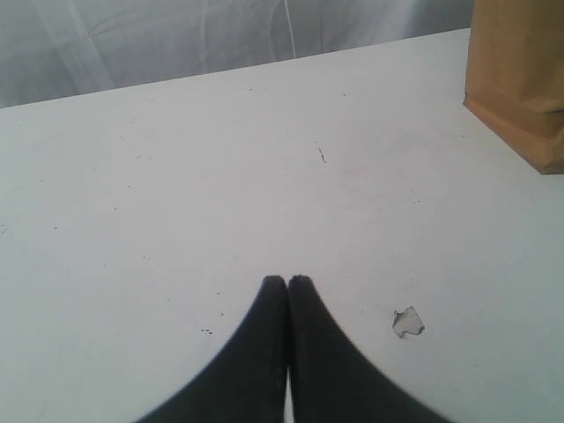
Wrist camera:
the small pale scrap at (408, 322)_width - 2 cm
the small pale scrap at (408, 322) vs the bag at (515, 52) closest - the small pale scrap
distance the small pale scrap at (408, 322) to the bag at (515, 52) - 24 cm
